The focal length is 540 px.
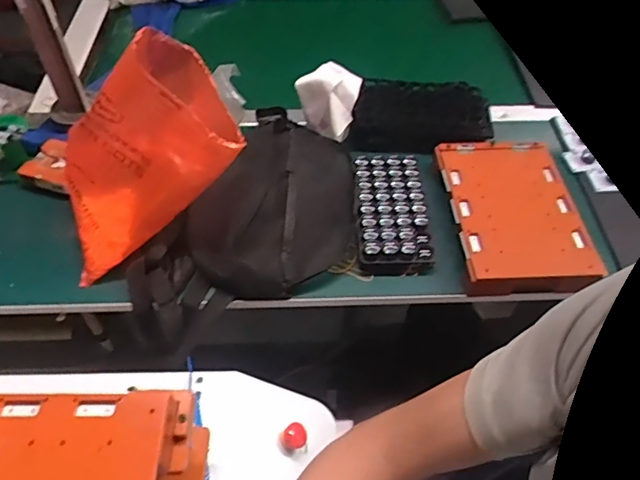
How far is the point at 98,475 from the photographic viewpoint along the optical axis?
15.72 inches

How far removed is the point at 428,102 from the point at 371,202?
242 mm

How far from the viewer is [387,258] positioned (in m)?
0.692

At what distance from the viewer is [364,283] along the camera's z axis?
2.280ft

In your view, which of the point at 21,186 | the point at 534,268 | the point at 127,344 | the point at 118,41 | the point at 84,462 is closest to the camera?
the point at 84,462

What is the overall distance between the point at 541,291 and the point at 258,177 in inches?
16.34

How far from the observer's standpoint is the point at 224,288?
0.679 m

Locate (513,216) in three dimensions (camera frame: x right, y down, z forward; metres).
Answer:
(0.262, -0.032, 0.727)

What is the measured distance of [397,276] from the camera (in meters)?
0.699

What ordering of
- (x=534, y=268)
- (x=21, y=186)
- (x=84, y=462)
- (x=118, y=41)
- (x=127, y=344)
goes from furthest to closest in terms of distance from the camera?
(x=127, y=344), (x=118, y=41), (x=21, y=186), (x=534, y=268), (x=84, y=462)

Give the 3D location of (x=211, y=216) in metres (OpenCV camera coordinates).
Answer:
(-0.148, -0.032, 0.731)

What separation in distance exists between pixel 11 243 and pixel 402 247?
1.717ft

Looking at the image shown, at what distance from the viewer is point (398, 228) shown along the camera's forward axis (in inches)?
27.93

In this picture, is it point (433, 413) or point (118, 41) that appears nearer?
point (433, 413)

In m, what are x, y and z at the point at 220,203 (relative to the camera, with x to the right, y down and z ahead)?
(-0.138, -0.051, 0.743)

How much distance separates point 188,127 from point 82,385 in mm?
320

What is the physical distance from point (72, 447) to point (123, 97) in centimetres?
38.9

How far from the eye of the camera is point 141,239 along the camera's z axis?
26.66 inches

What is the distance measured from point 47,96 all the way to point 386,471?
0.831 meters

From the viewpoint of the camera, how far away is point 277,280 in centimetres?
67.3

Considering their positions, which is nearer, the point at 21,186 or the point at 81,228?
the point at 81,228

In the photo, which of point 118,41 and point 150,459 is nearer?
point 150,459

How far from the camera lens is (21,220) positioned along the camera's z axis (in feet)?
2.447
